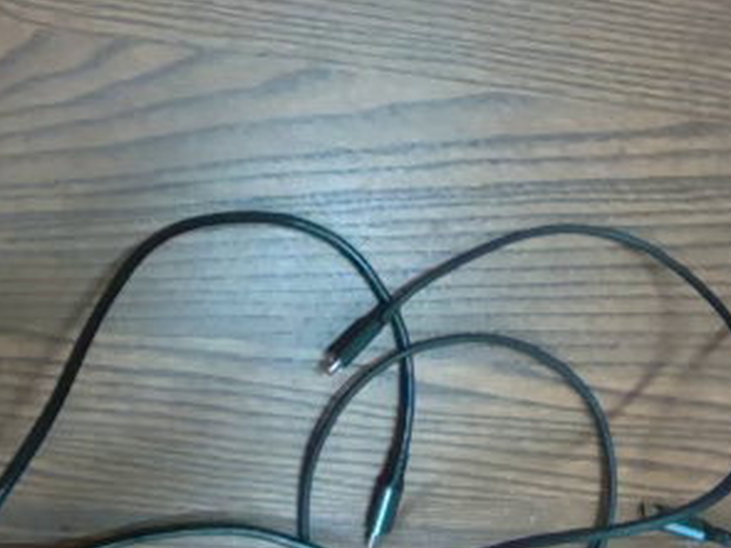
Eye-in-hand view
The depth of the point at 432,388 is 355mm.
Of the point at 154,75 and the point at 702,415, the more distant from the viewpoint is the point at 702,415.
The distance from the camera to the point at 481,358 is 361mm.
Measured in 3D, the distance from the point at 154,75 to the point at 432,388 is 178mm.
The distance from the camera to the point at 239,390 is 335mm.
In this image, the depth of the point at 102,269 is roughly 323mm.
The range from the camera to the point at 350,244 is 349mm.
